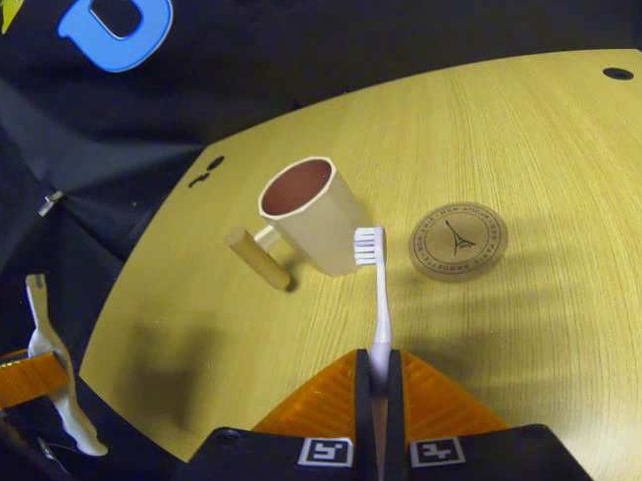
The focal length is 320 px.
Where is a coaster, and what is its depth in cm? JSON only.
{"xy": [458, 240], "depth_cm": 28.8}
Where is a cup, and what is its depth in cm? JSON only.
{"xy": [310, 216], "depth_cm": 26.1}
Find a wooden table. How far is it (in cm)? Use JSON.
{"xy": [619, 250], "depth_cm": 20.1}
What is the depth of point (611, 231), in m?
0.22
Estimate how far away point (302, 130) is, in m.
0.64
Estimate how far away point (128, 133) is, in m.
0.66
